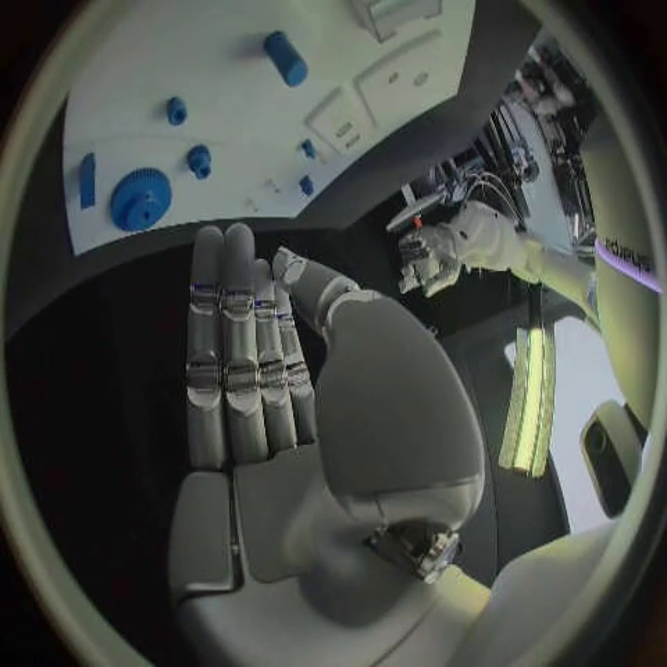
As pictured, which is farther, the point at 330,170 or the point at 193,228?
the point at 330,170

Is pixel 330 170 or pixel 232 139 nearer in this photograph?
pixel 232 139

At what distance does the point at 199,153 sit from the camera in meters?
0.110

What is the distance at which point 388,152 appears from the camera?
0.303 meters

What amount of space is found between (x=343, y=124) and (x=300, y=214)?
0.768 ft

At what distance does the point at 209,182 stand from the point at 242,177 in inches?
1.72

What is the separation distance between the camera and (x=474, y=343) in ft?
6.074

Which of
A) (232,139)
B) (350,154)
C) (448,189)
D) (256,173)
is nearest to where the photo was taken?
(232,139)

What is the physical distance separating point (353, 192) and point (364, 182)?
0.131ft

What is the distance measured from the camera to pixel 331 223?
1.927ft

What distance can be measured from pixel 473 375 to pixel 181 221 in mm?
2389

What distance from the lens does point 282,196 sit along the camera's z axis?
0.282m

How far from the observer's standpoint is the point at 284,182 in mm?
248

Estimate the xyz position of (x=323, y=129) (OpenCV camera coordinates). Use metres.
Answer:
(-0.007, -0.199, 0.176)

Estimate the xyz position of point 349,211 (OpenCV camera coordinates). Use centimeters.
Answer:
(6.9, -32.5, 57.3)

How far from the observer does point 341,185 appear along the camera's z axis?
1.197 ft

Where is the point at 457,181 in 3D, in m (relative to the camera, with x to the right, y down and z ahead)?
(0.876, -0.826, 0.923)

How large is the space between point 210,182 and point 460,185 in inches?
57.32

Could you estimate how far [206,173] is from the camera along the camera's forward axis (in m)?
0.124

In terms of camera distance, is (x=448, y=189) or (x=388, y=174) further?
(x=448, y=189)

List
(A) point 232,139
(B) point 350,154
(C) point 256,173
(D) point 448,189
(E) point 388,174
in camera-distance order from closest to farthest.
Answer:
1. (A) point 232,139
2. (C) point 256,173
3. (B) point 350,154
4. (E) point 388,174
5. (D) point 448,189

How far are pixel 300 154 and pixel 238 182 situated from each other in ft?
0.293

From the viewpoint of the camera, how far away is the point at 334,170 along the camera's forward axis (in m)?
0.288
